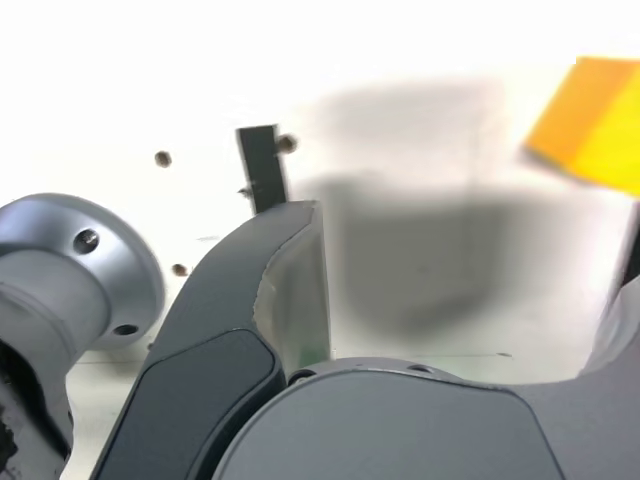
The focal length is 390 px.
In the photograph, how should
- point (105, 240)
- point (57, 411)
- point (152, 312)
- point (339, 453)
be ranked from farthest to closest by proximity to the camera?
1. point (152, 312)
2. point (105, 240)
3. point (57, 411)
4. point (339, 453)

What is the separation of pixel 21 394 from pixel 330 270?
0.152m

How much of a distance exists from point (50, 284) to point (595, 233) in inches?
10.73

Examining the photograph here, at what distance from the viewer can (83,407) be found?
299 millimetres

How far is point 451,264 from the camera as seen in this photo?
213 mm

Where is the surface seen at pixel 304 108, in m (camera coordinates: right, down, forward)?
(-0.006, -0.061, 0.180)

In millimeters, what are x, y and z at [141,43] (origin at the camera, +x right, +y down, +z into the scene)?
(-78, -88, 172)

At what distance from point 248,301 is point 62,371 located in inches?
6.13

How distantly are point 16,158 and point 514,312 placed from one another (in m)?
0.286

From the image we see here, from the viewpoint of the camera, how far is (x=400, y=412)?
0.055 m

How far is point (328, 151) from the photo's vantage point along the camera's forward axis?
0.620 feet

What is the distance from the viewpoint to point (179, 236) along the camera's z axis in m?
0.218

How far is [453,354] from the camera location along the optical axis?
243 mm

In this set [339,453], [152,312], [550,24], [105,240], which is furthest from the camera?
[152,312]

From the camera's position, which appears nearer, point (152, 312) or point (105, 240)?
point (105, 240)

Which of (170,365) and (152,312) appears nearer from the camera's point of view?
(170,365)

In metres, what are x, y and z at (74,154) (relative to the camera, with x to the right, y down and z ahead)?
(-0.125, -0.045, 0.200)

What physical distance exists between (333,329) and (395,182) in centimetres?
10.0

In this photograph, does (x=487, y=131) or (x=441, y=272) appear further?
(x=441, y=272)

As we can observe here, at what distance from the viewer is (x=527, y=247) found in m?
0.204

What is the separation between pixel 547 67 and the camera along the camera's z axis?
16.4 cm

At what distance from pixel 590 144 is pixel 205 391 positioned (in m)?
0.150

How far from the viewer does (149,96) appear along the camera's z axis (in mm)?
183
